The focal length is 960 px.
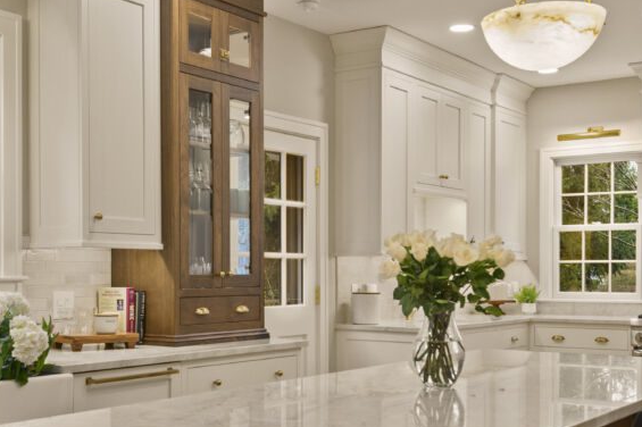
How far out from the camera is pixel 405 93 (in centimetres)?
615

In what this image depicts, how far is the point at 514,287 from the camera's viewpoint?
25.3 ft

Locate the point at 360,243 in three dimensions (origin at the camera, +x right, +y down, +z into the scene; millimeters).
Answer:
(237, 188, 5950)

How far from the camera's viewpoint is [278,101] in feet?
18.2

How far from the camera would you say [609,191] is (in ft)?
25.1

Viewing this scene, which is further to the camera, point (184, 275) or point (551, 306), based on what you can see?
point (551, 306)

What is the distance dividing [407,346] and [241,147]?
177 cm

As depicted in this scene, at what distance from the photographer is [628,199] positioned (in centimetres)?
761

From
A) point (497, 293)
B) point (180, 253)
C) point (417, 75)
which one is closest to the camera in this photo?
point (180, 253)

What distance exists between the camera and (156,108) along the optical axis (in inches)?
168

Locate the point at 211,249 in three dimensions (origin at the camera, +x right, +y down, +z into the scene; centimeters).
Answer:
(-52, 17, 449)

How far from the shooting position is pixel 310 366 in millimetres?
5795

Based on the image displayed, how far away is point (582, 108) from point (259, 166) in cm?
373

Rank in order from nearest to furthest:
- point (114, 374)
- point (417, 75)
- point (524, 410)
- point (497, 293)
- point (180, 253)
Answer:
1. point (524, 410)
2. point (114, 374)
3. point (180, 253)
4. point (417, 75)
5. point (497, 293)

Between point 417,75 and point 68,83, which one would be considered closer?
point 68,83

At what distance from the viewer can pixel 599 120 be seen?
25.0 feet

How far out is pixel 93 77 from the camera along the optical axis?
397 cm

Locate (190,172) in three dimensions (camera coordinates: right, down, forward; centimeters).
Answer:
(-60, -19, 439)

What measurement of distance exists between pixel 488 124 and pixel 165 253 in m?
3.64

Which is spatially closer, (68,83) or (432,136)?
(68,83)

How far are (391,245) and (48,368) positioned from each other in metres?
1.51

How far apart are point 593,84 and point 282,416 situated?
6089 mm

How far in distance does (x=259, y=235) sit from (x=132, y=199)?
0.90 meters
